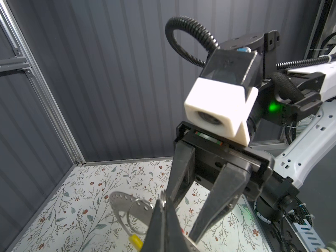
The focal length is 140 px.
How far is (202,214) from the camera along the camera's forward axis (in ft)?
0.389

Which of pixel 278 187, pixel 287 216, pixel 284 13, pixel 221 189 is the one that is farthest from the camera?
pixel 284 13

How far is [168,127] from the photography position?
64.8cm

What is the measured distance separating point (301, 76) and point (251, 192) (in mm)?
181

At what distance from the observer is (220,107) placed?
3.18 inches

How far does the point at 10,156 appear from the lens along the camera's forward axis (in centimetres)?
44.6

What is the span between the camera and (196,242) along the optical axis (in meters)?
0.115

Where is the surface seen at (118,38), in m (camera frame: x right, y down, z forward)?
(-0.175, -0.284, 0.487)

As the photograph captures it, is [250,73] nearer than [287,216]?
Yes

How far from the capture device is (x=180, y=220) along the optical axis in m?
0.425

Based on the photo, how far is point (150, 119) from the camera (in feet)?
2.071

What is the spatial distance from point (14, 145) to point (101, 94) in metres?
0.326

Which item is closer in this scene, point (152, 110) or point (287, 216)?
point (287, 216)

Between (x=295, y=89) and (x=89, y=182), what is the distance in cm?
69.0

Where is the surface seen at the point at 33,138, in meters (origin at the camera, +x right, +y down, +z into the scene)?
(-0.518, 0.044, 0.525)

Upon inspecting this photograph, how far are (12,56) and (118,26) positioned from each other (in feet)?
1.267

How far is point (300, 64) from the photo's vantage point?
225 millimetres
